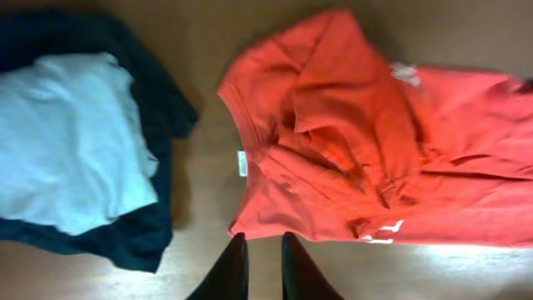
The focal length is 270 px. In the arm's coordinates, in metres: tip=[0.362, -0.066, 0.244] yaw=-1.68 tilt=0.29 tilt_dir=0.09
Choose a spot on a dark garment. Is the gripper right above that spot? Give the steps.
Dark garment: pixel (39, 33)
Spot straight below the gripper: (278, 145)
Offset right in the image ≈ -0.261 m
Offset up in the image ≈ 0.120 m
Image right, in the arm's axes = (cos(yaw), sin(yaw)) = (cos(-1.68), sin(-1.68)) = (-0.109, -0.994)
Image up, in the arm's axes = (-sin(yaw), cos(yaw)) = (0.994, -0.109)
Move = offset right × image right + offset up × image up = -0.261 × (-0.109, -0.994) + 0.120 × (0.994, -0.109) = (0.148, 0.246) m
New position = tip + move = (0.362, -0.066) + (0.148, 0.246) = (0.510, 0.180) m
Distance to move = √(0.148² + 0.246²) = 0.287 m
Lined up (within 0.02 m)? 0.287 ≥ 0.02, so no
